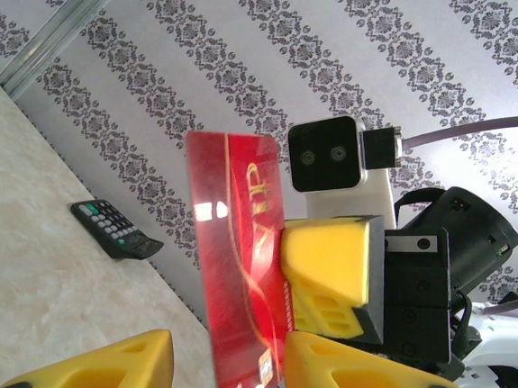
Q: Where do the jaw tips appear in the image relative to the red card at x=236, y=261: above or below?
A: below
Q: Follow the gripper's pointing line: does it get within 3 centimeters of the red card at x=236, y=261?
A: yes
